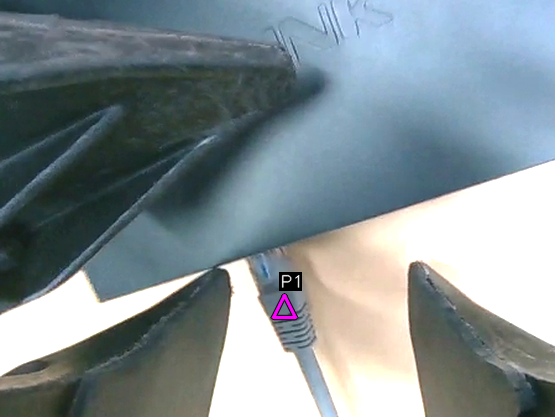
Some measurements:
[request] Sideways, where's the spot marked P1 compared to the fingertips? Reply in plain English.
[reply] Looks like 0.011 m left.
